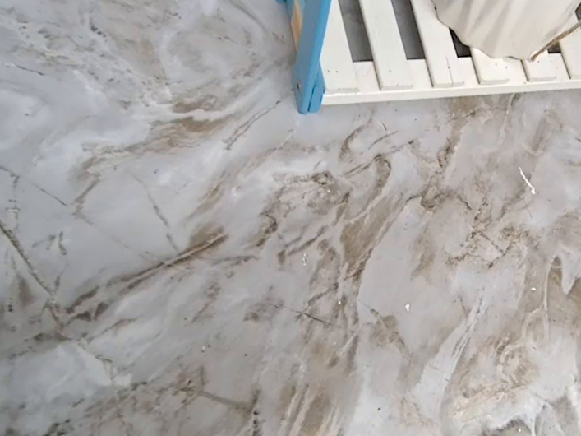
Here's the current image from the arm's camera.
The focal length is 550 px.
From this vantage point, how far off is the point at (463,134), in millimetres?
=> 321
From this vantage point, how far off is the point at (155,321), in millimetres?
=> 268
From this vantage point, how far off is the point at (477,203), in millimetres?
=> 305
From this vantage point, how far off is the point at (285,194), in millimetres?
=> 297
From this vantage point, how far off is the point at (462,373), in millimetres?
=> 268
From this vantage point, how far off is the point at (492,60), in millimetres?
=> 318
